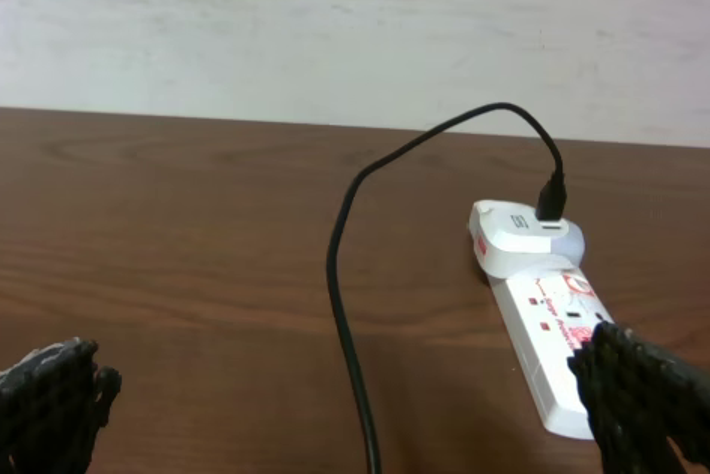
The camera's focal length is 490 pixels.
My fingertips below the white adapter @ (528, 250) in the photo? Yes
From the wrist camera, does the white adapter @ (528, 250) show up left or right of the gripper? Right
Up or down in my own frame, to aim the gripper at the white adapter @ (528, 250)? Down
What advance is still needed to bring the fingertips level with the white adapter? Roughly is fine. 23 cm
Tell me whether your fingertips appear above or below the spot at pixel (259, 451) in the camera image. Above
